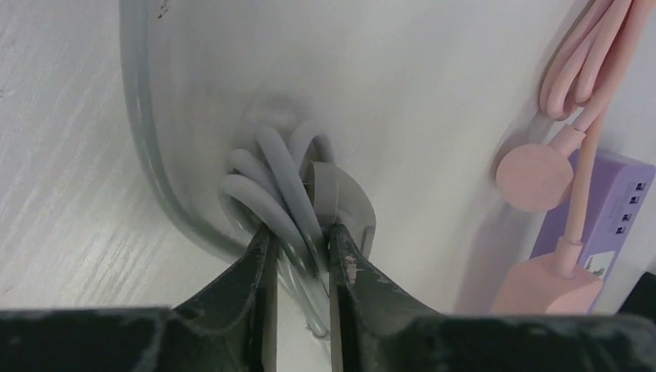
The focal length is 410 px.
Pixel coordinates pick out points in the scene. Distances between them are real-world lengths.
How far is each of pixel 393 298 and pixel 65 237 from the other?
0.113m

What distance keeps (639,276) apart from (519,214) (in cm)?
24.4

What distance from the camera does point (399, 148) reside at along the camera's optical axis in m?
0.194

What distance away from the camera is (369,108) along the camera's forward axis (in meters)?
0.177

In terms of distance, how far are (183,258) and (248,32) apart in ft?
0.290

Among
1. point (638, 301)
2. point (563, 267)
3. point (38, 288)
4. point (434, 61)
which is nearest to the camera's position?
point (38, 288)

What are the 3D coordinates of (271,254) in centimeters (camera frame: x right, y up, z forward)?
(-1.6, -1.9, 11.3)

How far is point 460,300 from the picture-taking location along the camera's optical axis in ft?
0.880

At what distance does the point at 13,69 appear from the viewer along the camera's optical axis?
4.36 inches

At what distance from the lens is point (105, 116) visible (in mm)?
127

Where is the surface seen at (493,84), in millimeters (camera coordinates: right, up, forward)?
(83, 51, 210)

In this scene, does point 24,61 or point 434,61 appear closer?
point 24,61

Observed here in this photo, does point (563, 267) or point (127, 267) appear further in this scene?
point (563, 267)

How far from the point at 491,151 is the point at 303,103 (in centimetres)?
12.0

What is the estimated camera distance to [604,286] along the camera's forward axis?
380 millimetres

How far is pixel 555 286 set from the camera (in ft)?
0.668

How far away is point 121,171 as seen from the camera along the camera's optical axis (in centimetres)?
13.6
